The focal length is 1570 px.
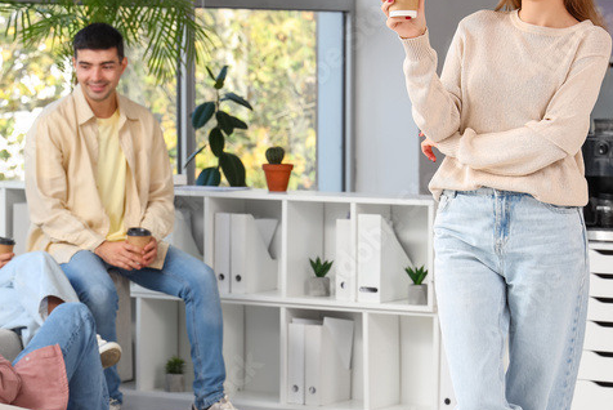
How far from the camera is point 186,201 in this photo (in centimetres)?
629

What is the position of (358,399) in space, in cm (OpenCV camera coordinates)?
(20, 73, 592)

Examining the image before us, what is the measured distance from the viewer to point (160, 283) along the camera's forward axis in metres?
5.48

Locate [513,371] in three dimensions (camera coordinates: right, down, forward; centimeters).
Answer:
(42, 34, 320)

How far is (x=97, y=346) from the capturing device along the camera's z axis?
4.42 meters

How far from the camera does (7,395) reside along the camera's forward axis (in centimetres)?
407

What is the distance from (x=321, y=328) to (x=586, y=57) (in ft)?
9.12

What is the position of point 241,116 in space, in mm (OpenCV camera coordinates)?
(-338, -458, 8170)

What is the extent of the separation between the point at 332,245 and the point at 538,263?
2.92 m

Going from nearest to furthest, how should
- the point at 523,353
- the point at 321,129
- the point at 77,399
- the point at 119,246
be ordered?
the point at 523,353
the point at 77,399
the point at 119,246
the point at 321,129

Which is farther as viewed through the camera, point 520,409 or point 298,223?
point 298,223

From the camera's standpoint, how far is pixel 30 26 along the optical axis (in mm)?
6082

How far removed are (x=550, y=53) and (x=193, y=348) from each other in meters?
2.57

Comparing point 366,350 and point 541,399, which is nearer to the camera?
point 541,399

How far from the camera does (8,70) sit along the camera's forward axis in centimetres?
667

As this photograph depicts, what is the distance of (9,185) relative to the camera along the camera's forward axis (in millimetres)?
6163

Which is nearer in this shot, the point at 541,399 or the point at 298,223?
the point at 541,399

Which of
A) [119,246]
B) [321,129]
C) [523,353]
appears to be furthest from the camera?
[321,129]

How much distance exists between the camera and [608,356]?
17.6ft

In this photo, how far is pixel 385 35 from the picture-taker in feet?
28.5

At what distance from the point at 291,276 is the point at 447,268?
108 inches

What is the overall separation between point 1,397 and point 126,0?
255cm

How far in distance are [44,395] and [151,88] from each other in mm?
3530
